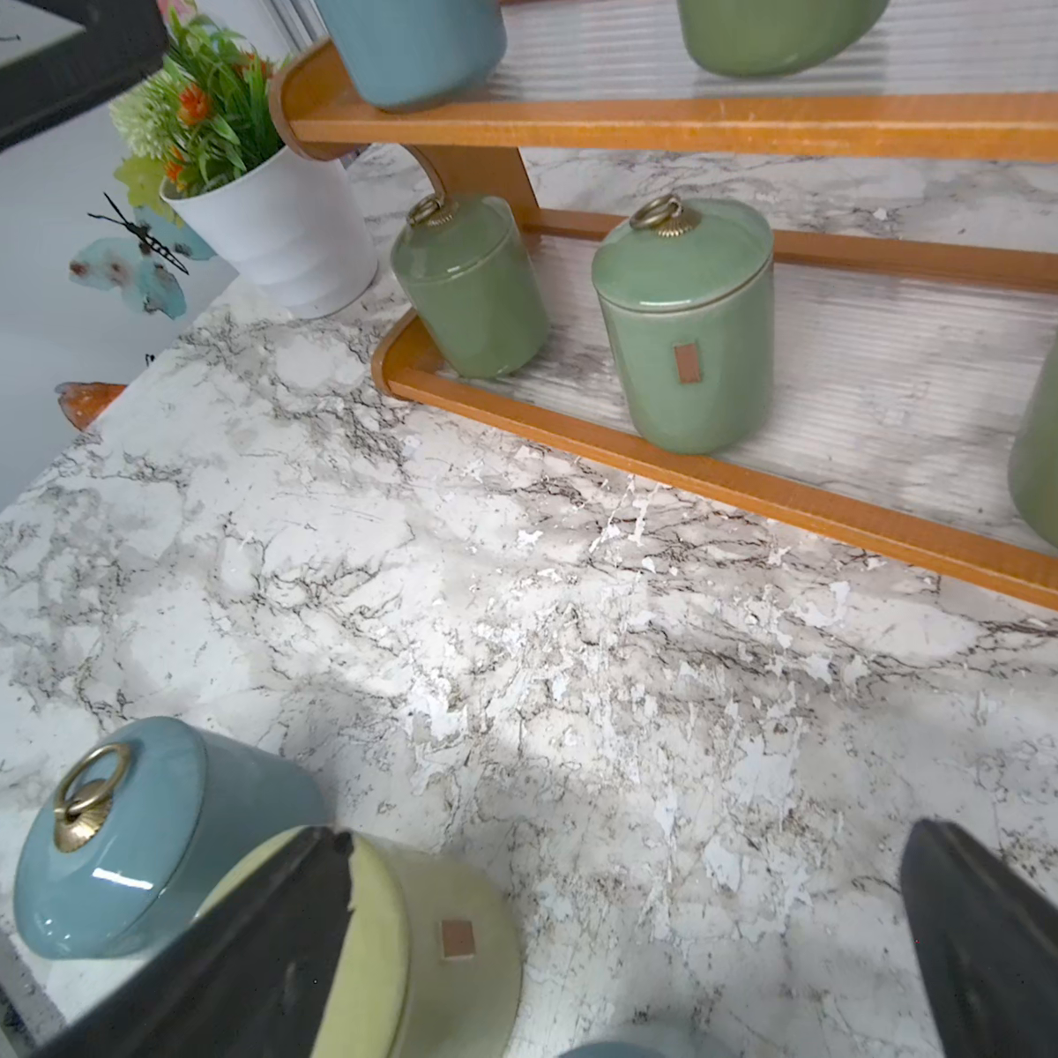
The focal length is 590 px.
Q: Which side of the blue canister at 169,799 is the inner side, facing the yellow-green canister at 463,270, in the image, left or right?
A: right
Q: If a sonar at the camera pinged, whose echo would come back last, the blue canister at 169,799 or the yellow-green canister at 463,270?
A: the yellow-green canister
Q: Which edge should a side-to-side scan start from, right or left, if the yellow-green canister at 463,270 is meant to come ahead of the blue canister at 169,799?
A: right
